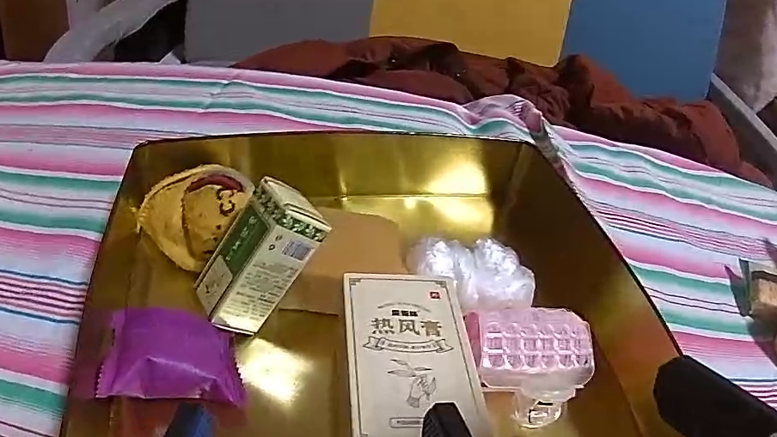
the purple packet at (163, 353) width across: 0.059m
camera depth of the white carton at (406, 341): 0.208m
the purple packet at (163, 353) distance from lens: 0.225m
